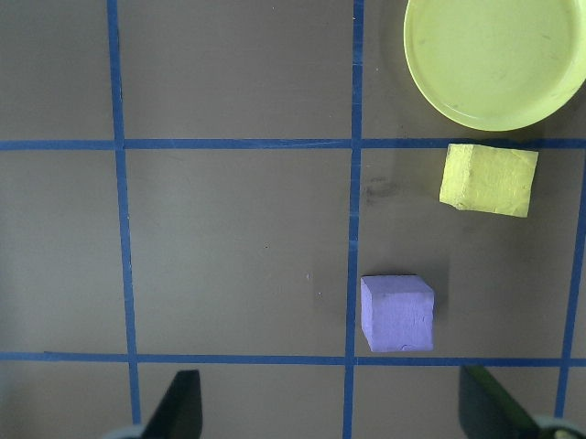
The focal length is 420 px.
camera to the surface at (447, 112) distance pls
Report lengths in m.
Around 0.41 m
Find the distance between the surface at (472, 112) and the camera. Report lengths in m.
Around 0.42 m
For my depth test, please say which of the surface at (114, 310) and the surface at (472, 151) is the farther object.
The surface at (114, 310)
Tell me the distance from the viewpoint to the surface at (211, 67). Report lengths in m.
Around 0.42 m
